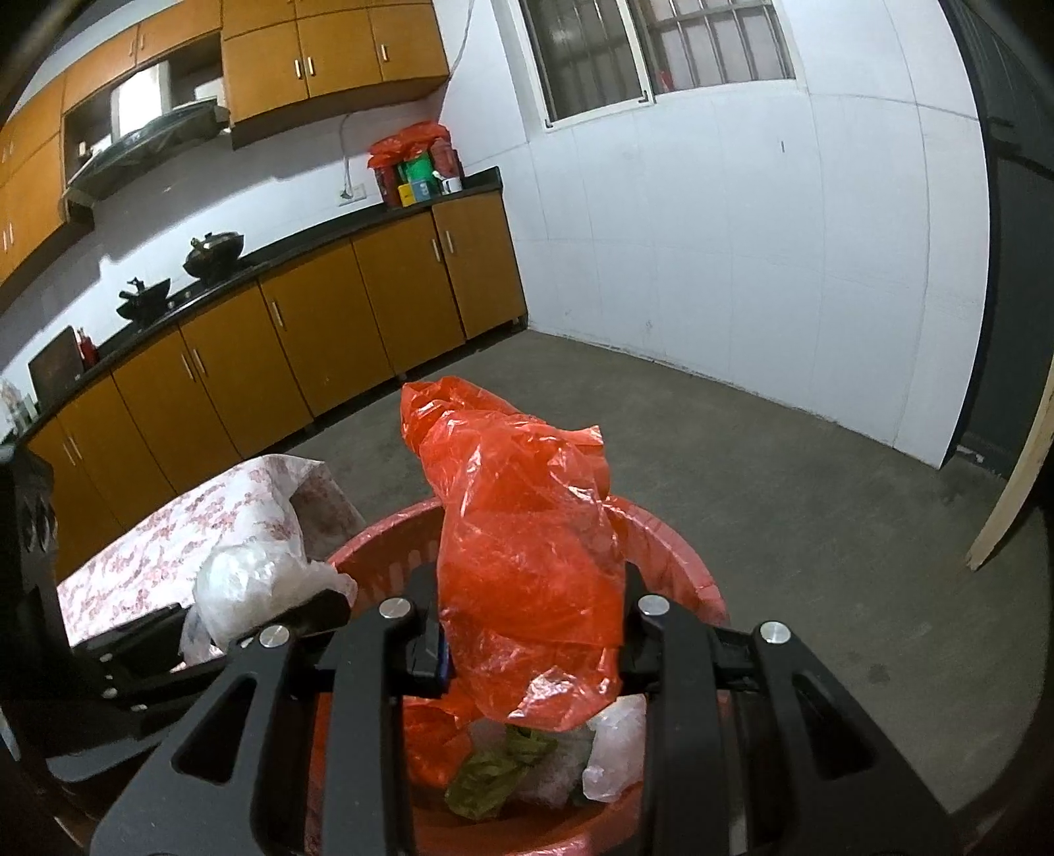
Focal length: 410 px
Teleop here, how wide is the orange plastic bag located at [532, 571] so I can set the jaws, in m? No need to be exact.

0.04

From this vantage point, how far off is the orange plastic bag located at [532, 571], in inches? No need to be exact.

3

